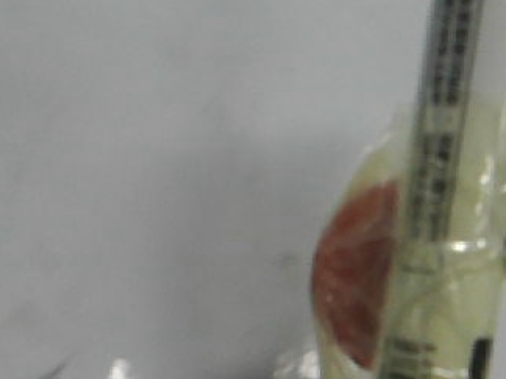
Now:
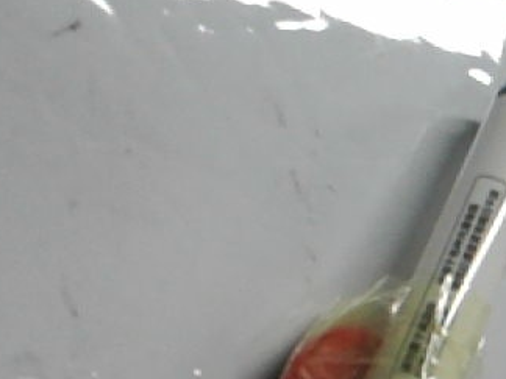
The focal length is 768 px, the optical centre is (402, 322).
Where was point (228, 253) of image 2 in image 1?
[186, 184]
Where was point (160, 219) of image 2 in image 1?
[115, 165]
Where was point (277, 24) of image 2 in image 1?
out of view
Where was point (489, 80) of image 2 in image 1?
out of view
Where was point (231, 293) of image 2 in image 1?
[197, 221]
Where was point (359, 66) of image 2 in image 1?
out of view
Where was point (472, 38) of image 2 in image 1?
out of view
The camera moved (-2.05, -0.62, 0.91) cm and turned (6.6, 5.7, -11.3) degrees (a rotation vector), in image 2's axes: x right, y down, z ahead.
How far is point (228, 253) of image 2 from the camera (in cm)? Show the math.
Match in image 1: (186, 184)
Lens distortion: small
Without the rotation = (186, 184) rotated by (-6.6, -5.7, 11.3) degrees = (129, 223)
Disparity in x = 129 - 228 = -99 px
Pixels from centre = 129 - 402 = -273 px
Depth = (focal length · move right - pixels from centre · move ahead) / disparity = (768 · (-2.05) - (-273) · 0.91) / (-99) = (-1574.4 - (-248.43)) / (-99) = -1325.97 / (-99) = 13.4 cm
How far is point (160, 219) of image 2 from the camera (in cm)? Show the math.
Match in image 1: (115, 165)
Lens distortion: small
Without the rotation = (115, 165) rotated by (-6.6, -5.7, 11.3) degrees = (61, 189)
Disparity in x = 61 - 160 = -99 px
Pixels from centre = 61 - 402 = -341 px
Depth = (focal length · move right - pixels from centre · move ahead) / disparity = (768 · (-2.05) - (-341) · 0.91) / (-99) = (-1574.4 - (-310.31)) / (-99) = -1264.09 / (-99) = 12.8 cm
